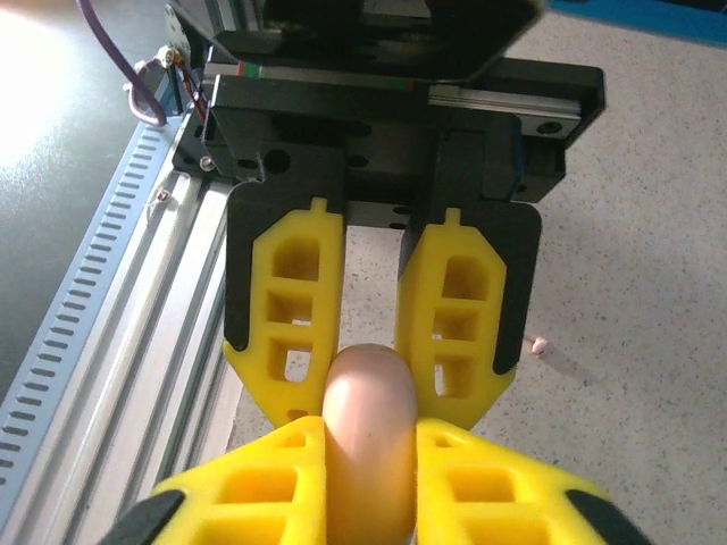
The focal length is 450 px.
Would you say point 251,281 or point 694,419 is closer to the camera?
point 251,281

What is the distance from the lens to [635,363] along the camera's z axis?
38.6 centimetres

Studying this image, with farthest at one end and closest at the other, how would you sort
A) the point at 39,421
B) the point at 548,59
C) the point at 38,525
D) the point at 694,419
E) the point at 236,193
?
the point at 548,59, the point at 694,419, the point at 39,421, the point at 38,525, the point at 236,193

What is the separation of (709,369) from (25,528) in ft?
1.813

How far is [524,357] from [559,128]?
301 millimetres

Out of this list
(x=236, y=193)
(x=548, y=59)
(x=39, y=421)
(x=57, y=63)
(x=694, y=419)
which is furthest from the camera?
(x=548, y=59)

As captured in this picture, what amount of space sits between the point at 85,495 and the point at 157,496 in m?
0.328

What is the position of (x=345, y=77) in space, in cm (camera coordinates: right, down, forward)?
(-0.4, -4.6, 10.2)

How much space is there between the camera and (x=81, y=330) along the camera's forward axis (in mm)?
356

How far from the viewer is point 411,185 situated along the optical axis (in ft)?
0.417

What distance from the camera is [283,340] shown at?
10.2 centimetres

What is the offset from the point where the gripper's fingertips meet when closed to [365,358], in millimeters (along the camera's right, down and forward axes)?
(-1, -17, 1)

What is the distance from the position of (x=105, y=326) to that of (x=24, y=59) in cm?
31.4

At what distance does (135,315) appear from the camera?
0.364 meters

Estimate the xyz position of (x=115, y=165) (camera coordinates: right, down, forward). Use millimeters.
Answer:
(-237, -106, 418)

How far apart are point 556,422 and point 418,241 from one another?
320 mm

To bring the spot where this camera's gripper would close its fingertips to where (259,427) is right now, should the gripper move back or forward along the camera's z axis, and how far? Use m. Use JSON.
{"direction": "forward", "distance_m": 0.247}

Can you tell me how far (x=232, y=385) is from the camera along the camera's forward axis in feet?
1.154

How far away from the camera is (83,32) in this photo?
18.71 inches

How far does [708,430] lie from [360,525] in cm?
41.5

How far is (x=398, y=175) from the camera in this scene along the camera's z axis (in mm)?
122

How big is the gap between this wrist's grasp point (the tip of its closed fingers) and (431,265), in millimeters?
40

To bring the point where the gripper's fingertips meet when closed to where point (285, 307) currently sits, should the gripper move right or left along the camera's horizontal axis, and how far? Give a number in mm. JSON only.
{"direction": "left", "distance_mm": 21}

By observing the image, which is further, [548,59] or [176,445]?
[548,59]

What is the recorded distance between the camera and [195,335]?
362 mm

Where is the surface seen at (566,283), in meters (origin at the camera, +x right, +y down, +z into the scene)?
(0.186, 0.006, 0.410)

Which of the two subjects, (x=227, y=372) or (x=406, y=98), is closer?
(x=406, y=98)
